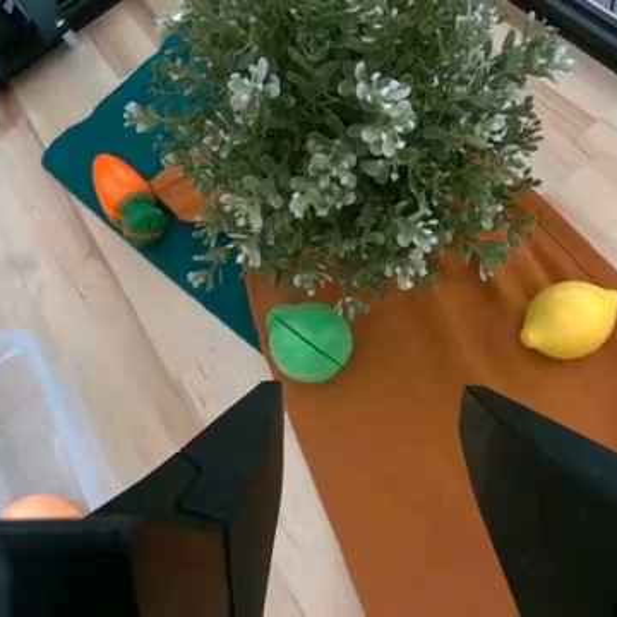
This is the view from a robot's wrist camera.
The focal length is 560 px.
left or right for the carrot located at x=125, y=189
Left
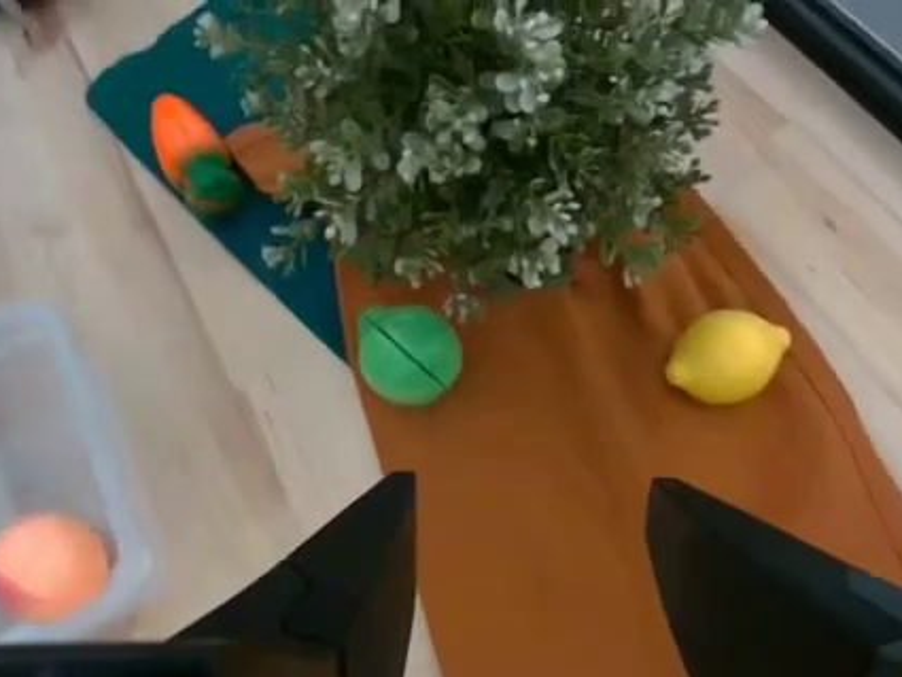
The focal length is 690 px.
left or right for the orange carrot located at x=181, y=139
Left
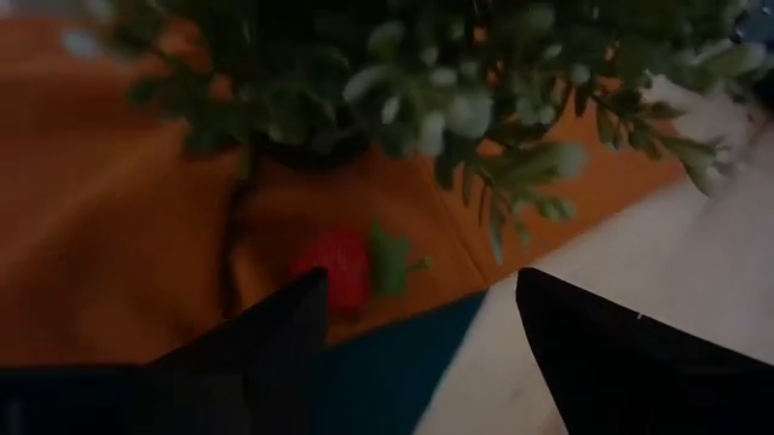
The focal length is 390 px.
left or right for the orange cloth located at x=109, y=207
Left
